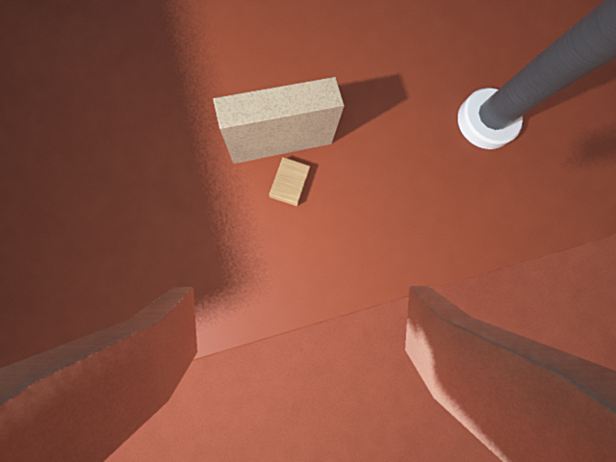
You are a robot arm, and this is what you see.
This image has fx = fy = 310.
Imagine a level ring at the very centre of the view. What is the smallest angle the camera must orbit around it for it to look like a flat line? about 78°
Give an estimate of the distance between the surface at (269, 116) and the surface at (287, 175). about 9.3 centimeters
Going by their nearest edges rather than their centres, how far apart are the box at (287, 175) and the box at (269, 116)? about 1.0 centimeters
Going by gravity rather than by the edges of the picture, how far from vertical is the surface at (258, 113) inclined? about 90°
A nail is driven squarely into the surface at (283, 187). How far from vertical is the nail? about 0°
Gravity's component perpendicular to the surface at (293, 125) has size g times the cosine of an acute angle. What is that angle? about 90°
